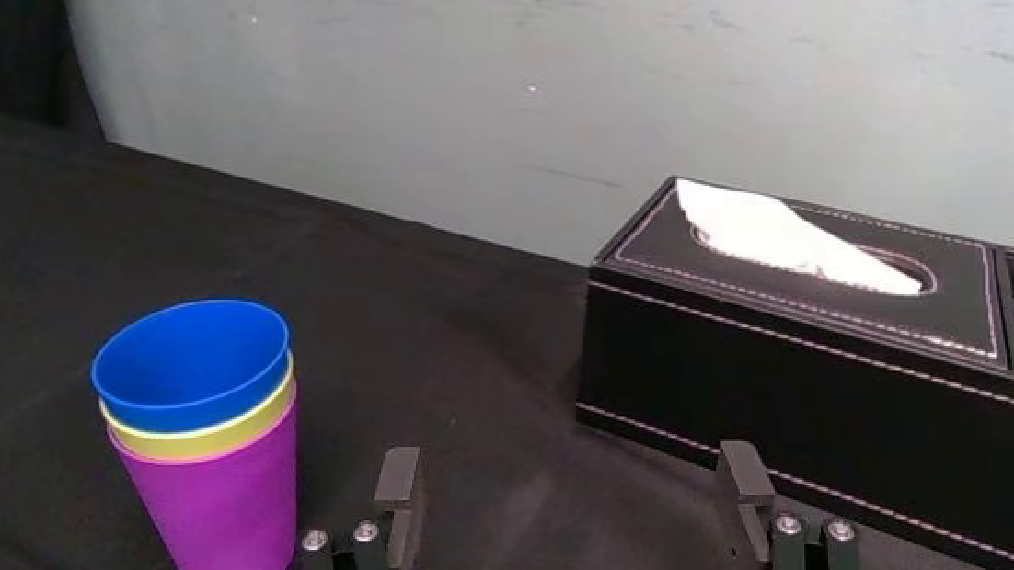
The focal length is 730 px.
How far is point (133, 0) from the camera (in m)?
1.003
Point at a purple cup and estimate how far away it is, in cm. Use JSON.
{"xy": [216, 517], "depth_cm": 24.8}
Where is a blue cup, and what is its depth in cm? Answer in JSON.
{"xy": [192, 363], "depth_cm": 28.2}
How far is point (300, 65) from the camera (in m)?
0.907
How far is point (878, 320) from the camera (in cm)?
29.9
